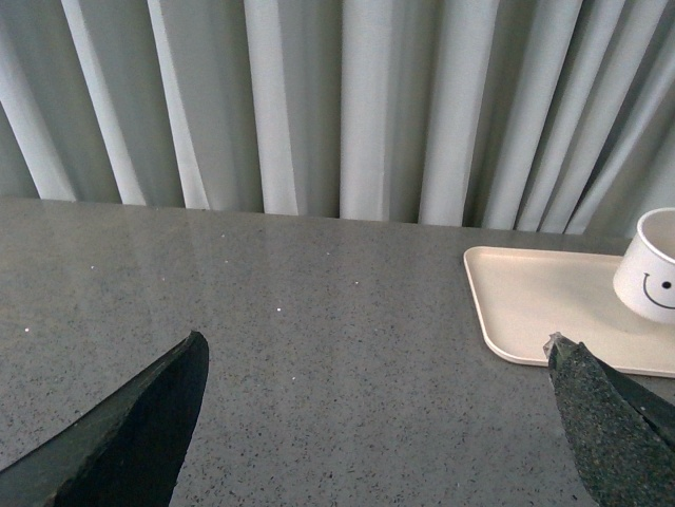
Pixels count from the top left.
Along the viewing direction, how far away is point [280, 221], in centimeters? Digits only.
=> 72
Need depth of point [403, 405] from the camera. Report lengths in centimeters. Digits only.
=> 39
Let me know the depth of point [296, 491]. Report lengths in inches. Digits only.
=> 13
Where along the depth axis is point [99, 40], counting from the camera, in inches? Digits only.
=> 23
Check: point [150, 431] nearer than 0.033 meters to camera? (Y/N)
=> N.
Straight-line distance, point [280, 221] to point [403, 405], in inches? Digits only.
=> 16
